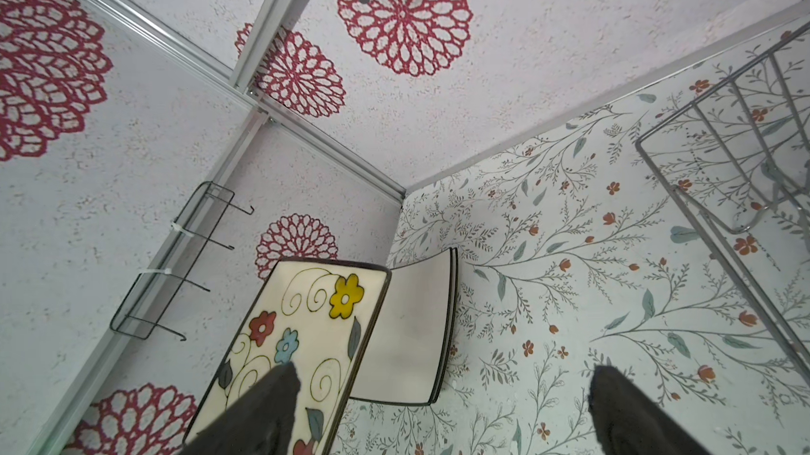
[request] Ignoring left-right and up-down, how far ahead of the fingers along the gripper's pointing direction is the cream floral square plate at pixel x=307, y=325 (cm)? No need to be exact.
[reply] Approximately 21 cm.
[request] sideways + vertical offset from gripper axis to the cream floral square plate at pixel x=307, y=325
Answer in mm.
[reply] 152 mm to the left and 198 mm down.
